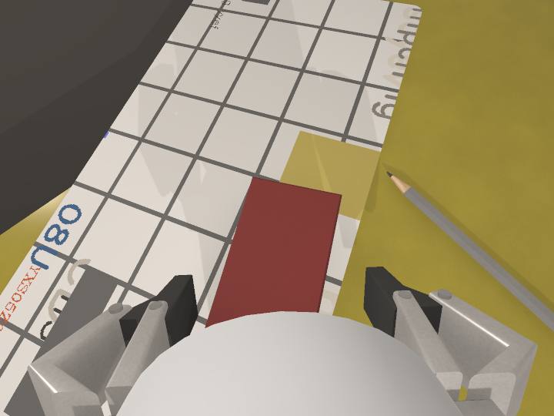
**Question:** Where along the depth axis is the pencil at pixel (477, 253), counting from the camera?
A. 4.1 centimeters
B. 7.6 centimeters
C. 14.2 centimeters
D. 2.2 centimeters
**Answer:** C

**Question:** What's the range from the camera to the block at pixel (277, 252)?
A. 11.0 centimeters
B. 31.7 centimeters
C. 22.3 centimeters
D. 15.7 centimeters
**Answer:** A

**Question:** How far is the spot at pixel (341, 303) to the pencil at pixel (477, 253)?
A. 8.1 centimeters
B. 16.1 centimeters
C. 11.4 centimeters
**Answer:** A

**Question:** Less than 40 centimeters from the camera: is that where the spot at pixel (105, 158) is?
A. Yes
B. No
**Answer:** A

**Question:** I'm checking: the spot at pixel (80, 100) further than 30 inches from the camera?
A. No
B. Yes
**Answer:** A

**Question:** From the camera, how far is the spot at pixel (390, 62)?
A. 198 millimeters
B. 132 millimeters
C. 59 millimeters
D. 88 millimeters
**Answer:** A

